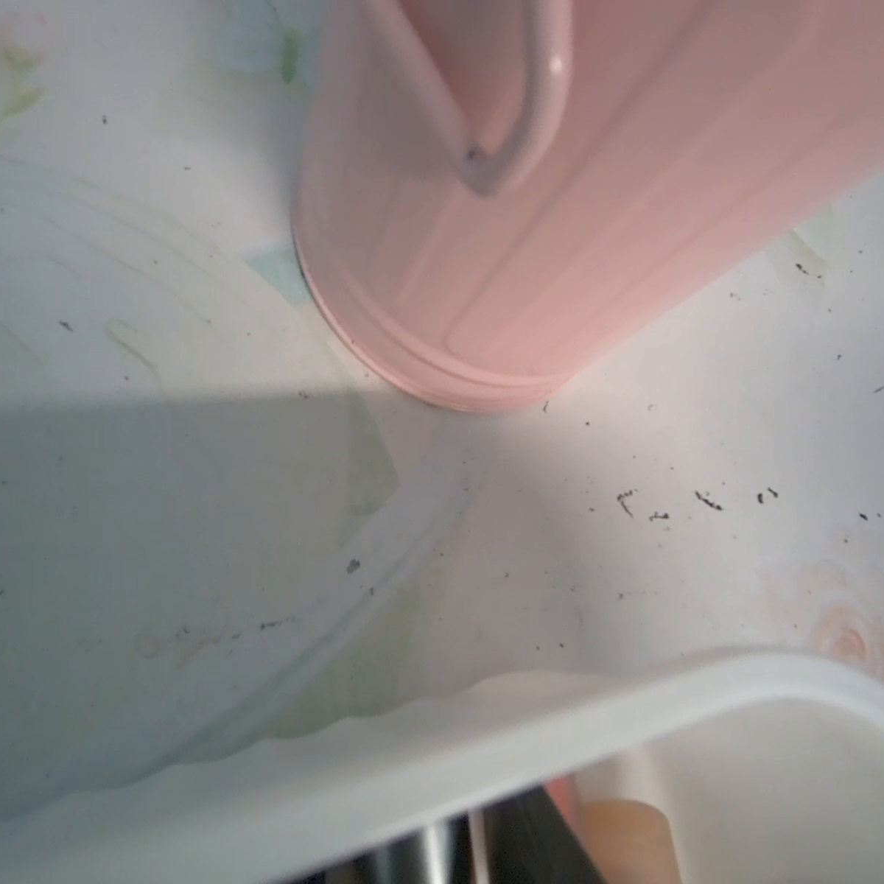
The left/right displacement of the pink pen cup at x=557, y=228 relative to the tool tip is 21 millimeters to the right.
In the camera picture, the jaws need to travel toward the pink pen cup at x=557, y=228 by going up.
The approach-axis offset between the TCP and the pink pen cup at x=557, y=228 is 13 millimeters.
